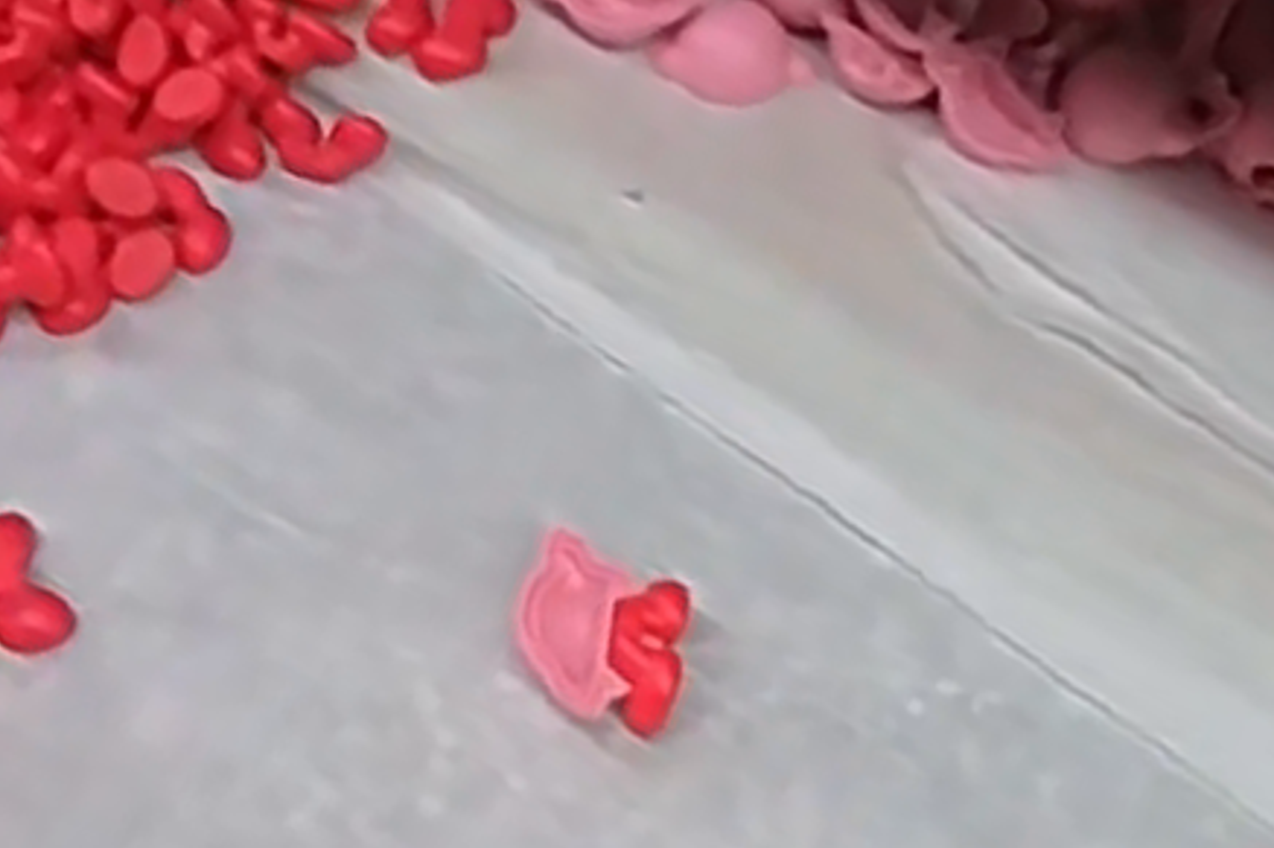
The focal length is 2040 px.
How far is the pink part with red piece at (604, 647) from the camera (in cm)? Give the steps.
Endpoints: (515, 603), (683, 680)
Physical size ≈ 3.7 cm
Size in pixels = √((683 - 515)² + (680 - 603)²) = 185 px
Depth = focal length × physical size / size in pixels = 2040 × 3.7 / 185 = 40.8 cm
